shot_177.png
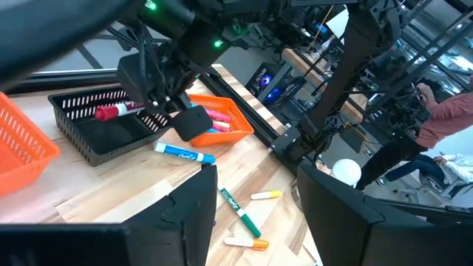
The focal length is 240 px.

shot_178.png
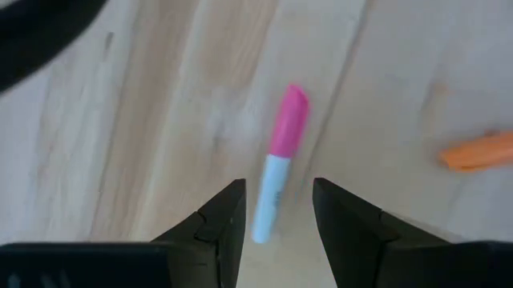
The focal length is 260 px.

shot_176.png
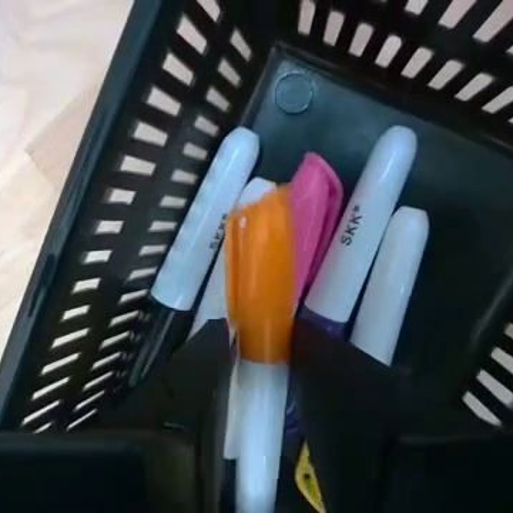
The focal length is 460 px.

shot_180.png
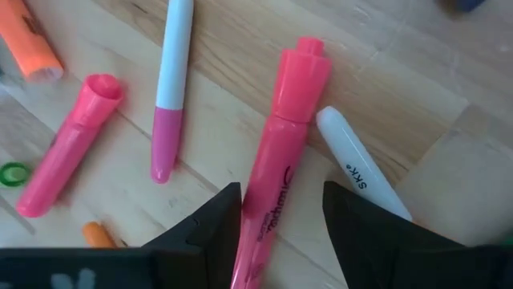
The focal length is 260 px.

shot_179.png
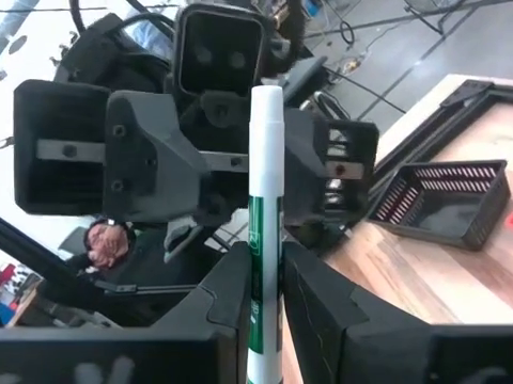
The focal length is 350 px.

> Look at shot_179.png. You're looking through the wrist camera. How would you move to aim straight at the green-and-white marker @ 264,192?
left 0.1 inches / up 0.9 inches
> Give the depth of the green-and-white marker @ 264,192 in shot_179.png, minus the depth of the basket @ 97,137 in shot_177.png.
-10.9 inches
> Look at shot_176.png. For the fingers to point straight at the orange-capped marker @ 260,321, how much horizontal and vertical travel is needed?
left 0.1 inches / up 0.4 inches
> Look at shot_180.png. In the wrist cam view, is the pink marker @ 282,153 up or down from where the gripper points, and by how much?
up 0.8 inches
